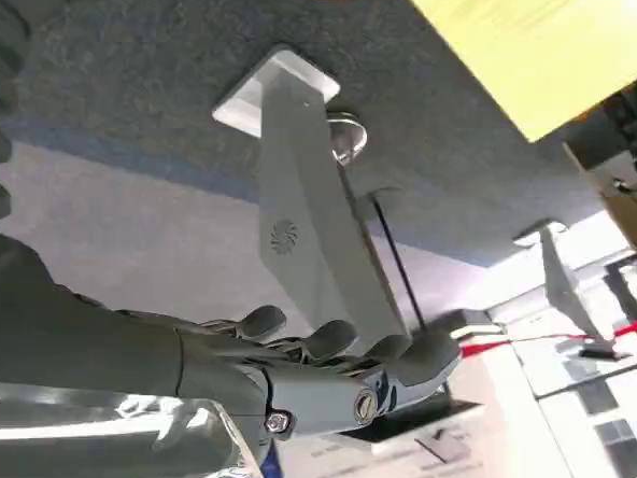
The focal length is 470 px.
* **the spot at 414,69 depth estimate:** 5.0ft.
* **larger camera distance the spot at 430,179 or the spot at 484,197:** The spot at 484,197.
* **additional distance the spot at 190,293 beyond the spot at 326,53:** 4.2ft.
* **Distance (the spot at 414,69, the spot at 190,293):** 5.7ft.
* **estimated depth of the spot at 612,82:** 1.8ft.
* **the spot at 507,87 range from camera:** 1.6ft.
